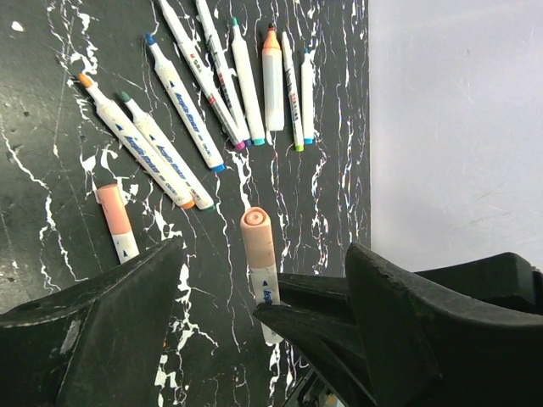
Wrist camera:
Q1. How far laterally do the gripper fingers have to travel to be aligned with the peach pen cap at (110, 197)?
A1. 92mm to the left

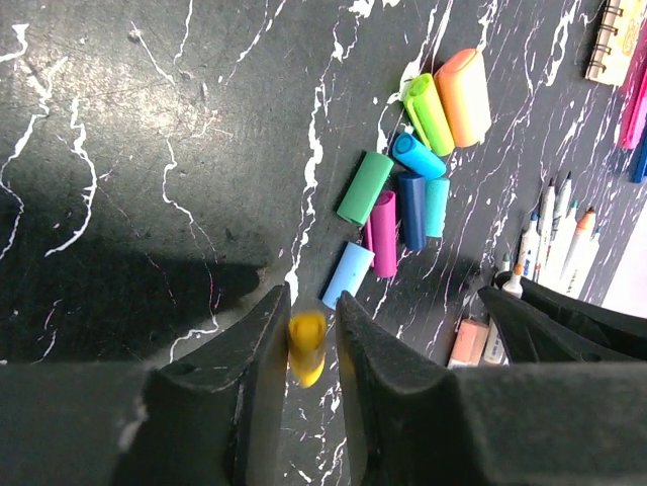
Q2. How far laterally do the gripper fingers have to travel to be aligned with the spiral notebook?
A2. 224mm to the right

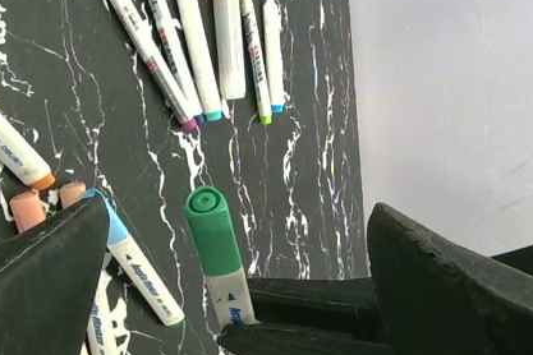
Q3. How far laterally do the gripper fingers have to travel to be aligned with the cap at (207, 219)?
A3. 7mm to the left

